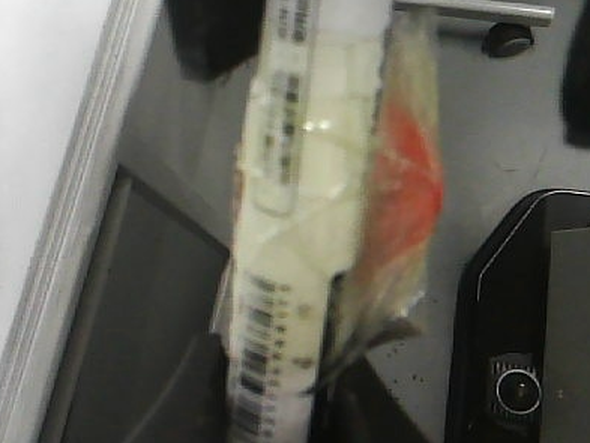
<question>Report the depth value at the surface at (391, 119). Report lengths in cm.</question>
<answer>roughly 9.4 centimetres</answer>
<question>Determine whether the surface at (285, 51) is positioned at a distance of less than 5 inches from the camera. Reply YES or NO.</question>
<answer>YES</answer>
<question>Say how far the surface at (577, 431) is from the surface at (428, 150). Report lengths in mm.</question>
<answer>roughly 745 millimetres</answer>
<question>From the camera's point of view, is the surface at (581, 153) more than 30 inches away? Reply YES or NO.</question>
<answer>YES</answer>
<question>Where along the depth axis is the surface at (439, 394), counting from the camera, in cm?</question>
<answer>roughly 103.1 centimetres</answer>
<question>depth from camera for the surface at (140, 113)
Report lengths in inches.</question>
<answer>roughly 11.2 inches</answer>
